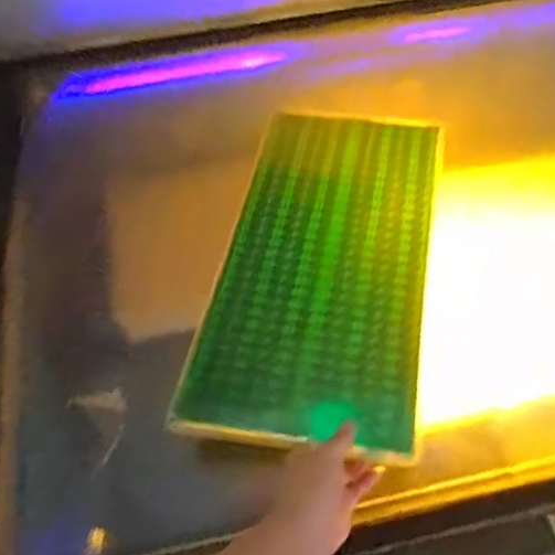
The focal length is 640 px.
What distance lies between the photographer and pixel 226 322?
2.273 feet

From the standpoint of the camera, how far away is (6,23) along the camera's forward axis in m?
0.856

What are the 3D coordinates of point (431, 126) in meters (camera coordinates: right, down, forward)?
(0.217, -0.206, 0.872)

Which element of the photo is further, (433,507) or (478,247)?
(478,247)

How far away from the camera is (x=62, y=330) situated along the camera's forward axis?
0.845 meters

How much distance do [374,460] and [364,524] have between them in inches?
2.55

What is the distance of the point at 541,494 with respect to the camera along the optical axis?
1.990ft

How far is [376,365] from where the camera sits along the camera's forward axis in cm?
66.2

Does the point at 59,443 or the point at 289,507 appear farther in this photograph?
the point at 59,443

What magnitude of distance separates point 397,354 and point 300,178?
28.6cm

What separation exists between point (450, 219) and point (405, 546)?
2.076 feet

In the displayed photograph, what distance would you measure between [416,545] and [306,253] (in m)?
0.341

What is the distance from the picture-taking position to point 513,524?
1.989ft

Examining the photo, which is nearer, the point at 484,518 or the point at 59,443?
the point at 484,518

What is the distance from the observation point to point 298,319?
70.0 centimetres

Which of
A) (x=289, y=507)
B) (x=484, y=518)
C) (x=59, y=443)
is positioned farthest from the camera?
(x=59, y=443)

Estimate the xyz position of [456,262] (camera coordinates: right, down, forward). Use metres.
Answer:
(0.309, -0.025, 1.063)

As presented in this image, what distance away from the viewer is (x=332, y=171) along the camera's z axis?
0.843 m

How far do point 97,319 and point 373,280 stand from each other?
1.265 ft

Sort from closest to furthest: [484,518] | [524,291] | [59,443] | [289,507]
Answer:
[289,507]
[484,518]
[59,443]
[524,291]

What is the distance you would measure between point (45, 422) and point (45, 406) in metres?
0.018

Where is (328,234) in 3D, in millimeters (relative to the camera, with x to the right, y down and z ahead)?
(66, -50, 775)

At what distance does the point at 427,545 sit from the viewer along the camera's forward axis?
0.612 m
